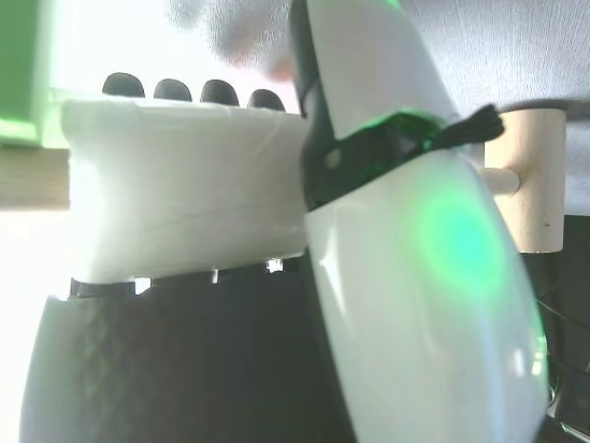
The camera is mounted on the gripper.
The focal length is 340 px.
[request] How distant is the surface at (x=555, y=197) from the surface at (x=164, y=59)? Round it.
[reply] Approx. 18 cm
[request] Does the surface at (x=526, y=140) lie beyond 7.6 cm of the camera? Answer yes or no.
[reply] Yes
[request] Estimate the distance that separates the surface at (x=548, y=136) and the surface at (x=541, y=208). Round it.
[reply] Approx. 3 cm
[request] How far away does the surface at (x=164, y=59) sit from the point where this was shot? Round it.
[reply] Approx. 13 cm
